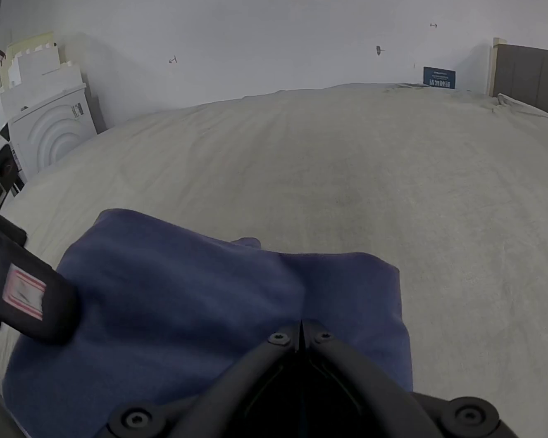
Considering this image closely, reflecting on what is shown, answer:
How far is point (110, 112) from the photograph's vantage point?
1156 mm

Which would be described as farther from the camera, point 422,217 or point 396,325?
point 422,217

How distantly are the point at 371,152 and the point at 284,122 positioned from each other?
0.211 meters

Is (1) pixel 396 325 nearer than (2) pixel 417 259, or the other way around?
(1) pixel 396 325

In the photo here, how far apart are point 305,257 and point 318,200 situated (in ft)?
0.292

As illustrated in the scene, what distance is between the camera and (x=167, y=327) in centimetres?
12.5

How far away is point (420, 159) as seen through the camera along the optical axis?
0.257 m

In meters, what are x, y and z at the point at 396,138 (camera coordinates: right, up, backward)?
(0.185, 0.125, -0.314)

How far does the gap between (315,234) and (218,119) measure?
1.629 ft

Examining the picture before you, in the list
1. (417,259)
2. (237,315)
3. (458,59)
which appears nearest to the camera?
(237,315)

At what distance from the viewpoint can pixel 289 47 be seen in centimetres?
85.2

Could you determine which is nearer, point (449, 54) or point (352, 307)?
point (352, 307)

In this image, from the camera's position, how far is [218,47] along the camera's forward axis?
89.0cm

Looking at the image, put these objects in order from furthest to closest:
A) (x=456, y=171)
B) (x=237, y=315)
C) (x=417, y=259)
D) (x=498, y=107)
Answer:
1. (x=498, y=107)
2. (x=456, y=171)
3. (x=417, y=259)
4. (x=237, y=315)

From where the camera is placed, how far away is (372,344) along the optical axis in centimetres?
10.4

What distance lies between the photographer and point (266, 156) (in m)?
0.317

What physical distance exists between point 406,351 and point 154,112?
1443 mm

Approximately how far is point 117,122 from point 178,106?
488 mm

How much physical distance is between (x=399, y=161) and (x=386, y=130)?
11.8 centimetres

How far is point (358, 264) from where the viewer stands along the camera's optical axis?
0.136 metres

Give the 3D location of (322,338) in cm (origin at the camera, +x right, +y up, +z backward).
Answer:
(1.8, -4.7, -8.3)

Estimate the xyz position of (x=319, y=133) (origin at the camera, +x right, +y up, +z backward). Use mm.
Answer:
(72, 141, -363)

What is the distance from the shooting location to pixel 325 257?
14.4 centimetres
